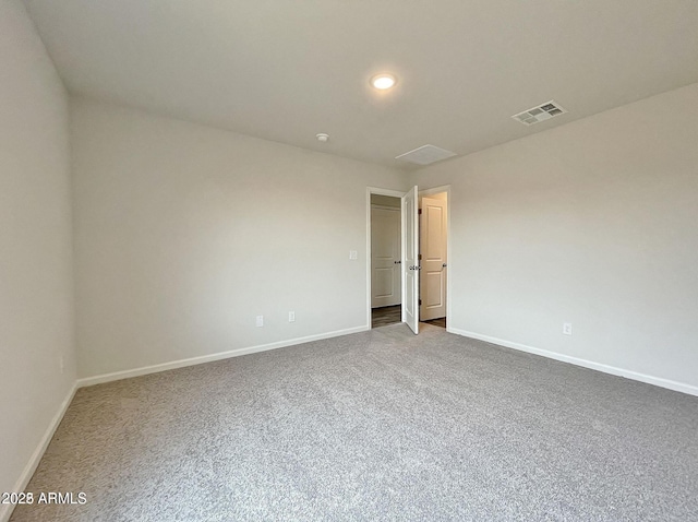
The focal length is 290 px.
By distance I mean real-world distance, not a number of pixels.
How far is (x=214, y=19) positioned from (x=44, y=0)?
840mm

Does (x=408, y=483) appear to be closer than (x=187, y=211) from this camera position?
Yes

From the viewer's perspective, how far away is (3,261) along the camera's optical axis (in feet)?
4.21

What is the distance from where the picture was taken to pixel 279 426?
1864 millimetres

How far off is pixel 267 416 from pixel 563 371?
2.68 metres

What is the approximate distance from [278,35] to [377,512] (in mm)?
2556

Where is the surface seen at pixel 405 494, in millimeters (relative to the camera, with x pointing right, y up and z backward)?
(261, -1083, -1331)

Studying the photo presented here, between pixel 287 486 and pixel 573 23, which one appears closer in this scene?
pixel 287 486

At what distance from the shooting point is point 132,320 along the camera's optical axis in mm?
2621

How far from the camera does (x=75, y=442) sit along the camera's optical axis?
1.71m

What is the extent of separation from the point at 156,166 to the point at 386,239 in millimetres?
4424

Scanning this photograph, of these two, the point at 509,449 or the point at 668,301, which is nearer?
the point at 509,449

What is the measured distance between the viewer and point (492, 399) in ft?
7.20

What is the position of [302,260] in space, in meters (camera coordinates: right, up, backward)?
(-0.59, 0.01, -3.62)

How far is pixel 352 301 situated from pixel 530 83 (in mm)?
3019

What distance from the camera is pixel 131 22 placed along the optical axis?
163cm

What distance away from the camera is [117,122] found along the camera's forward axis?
2.54 meters

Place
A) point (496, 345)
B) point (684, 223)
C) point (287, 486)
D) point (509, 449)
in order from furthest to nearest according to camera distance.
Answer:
point (496, 345), point (684, 223), point (509, 449), point (287, 486)

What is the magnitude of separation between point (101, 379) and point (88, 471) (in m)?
1.30

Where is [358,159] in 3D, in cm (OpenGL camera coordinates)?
(13, 143, -405)

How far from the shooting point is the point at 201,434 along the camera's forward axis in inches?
70.3

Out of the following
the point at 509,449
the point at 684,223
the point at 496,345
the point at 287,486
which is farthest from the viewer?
the point at 496,345

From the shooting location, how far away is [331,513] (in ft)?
4.05
